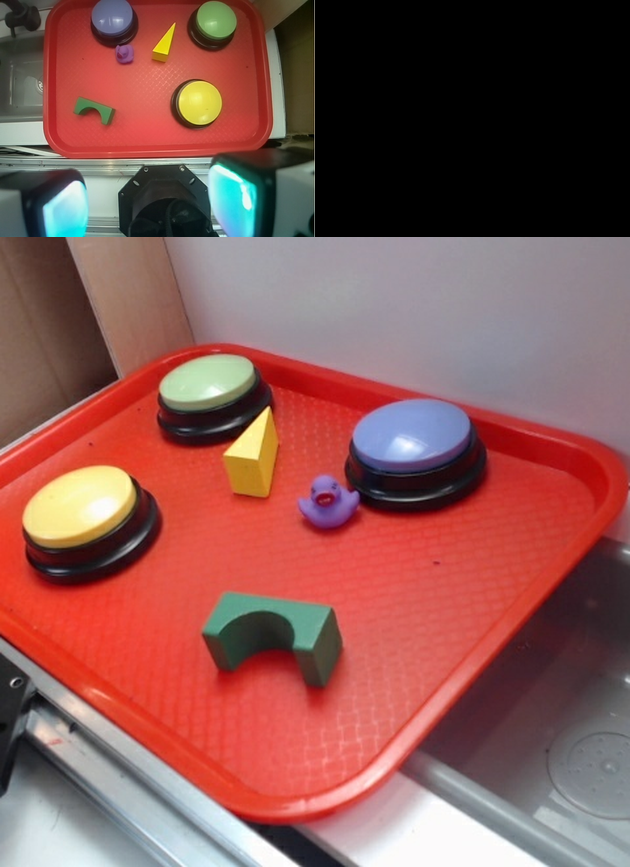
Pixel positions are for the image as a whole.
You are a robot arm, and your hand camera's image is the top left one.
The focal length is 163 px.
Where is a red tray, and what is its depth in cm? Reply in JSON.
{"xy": [147, 133], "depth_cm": 28.7}
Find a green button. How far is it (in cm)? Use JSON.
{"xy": [214, 22], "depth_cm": 26.0}
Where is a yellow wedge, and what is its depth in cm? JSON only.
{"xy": [164, 43], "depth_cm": 26.2}
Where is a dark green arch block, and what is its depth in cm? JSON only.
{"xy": [96, 105], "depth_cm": 26.1}
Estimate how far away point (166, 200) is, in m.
0.197
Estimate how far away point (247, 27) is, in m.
0.294
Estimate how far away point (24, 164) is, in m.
0.283
